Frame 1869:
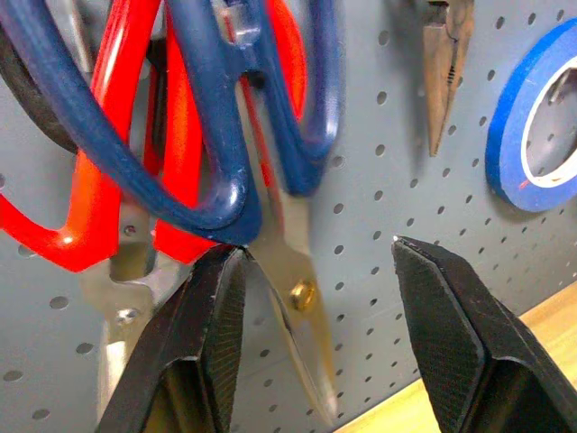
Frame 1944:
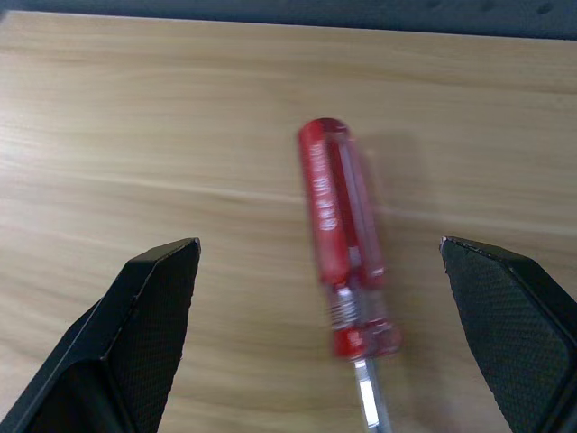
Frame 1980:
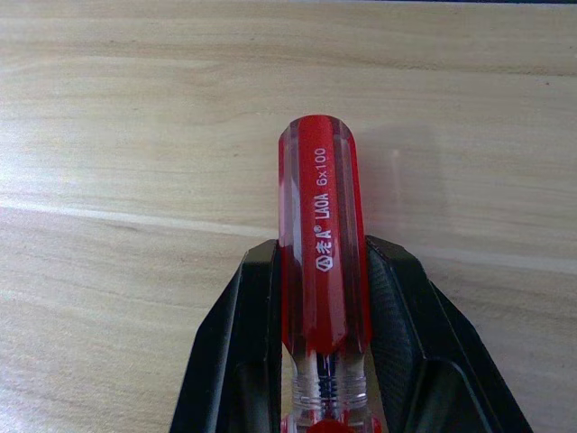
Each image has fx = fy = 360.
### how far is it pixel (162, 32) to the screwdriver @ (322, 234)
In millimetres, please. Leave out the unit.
138

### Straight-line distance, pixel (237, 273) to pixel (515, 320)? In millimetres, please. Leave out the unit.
79

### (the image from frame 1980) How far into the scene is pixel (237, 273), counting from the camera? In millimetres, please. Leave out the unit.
79

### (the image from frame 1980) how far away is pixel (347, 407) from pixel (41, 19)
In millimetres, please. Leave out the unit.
226

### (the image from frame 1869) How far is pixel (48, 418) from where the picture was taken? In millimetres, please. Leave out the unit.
147

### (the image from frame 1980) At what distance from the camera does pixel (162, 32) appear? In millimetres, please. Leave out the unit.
164

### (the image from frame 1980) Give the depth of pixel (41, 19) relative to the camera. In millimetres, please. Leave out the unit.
180

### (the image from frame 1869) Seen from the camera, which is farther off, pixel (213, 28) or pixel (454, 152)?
pixel (454, 152)

